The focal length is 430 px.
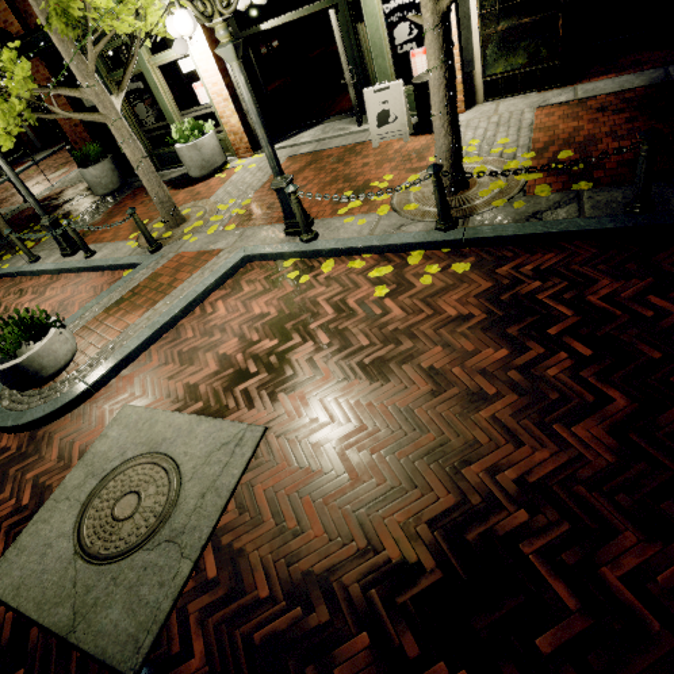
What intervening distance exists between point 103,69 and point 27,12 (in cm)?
203

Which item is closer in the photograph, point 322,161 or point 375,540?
point 375,540

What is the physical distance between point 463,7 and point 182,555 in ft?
30.2

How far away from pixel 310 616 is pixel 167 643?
3.48 ft

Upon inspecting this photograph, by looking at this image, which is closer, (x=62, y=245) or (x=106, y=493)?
(x=106, y=493)

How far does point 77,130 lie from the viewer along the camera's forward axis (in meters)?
11.7

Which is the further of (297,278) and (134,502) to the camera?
(297,278)

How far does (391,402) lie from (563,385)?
1406 millimetres

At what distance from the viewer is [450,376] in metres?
4.02

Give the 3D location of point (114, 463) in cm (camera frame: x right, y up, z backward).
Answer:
(-232, -131, -440)

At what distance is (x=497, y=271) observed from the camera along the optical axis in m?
4.91

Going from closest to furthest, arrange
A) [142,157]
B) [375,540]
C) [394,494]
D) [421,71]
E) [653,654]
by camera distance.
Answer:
[653,654] < [375,540] < [394,494] < [142,157] < [421,71]

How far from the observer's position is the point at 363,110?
9960 mm

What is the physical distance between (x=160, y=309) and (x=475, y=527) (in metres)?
5.09

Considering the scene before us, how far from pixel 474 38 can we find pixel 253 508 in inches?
336

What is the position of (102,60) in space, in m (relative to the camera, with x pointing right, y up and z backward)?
(-5.84, 6.87, -10.32)

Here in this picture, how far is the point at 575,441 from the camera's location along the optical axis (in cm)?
326

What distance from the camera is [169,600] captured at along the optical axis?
10.5 feet

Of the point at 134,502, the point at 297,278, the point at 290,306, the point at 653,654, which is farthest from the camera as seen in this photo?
the point at 297,278

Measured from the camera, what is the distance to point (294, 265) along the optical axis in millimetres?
6315

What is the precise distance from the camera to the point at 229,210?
27.4 ft

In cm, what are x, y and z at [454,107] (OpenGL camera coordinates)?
(145, 288, -546)

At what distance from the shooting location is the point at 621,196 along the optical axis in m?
5.00
